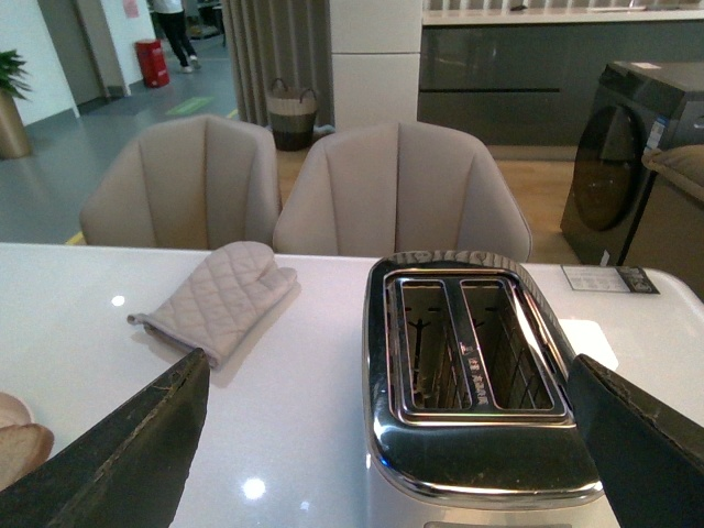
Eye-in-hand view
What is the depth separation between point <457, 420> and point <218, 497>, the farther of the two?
15.5cm, approximately.
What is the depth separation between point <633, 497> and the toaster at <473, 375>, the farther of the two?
21.9cm, approximately.
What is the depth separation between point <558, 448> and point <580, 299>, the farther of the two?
42.6cm, approximately.
